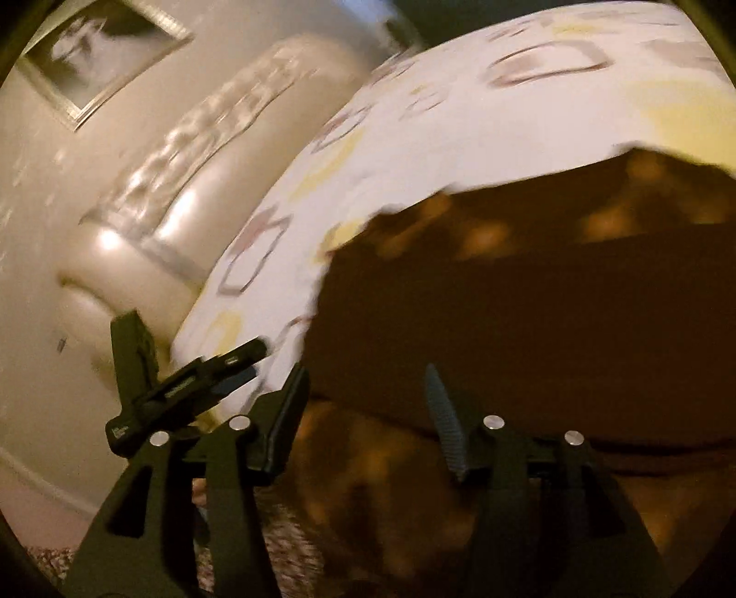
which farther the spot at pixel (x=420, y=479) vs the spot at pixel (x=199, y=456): The spot at pixel (x=420, y=479).
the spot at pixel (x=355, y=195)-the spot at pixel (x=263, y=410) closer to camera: The spot at pixel (x=263, y=410).
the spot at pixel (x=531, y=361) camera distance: 14.0cm.
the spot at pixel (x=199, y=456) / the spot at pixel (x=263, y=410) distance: 2.8cm.
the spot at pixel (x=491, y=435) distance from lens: 6.7cm.
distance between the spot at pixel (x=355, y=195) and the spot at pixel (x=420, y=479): 40.5cm.
